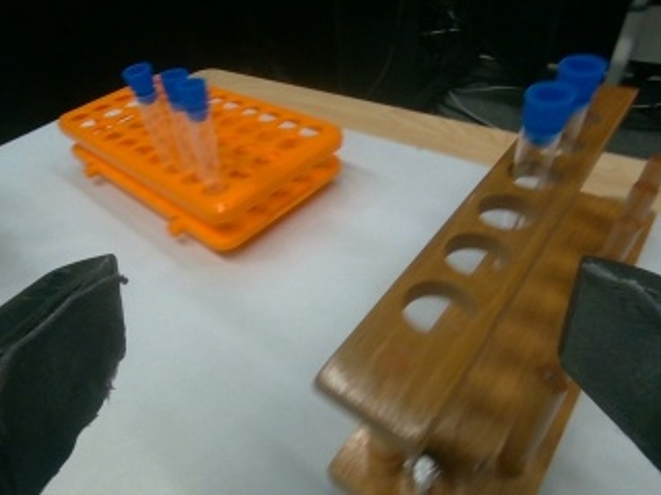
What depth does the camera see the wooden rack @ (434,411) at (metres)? 0.123m
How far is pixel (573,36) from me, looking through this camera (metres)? 1.780m
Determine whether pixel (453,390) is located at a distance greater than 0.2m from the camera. nope
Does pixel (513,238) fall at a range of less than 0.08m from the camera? nope
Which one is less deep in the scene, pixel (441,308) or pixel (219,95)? pixel (441,308)
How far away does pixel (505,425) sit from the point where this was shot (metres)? 0.190m
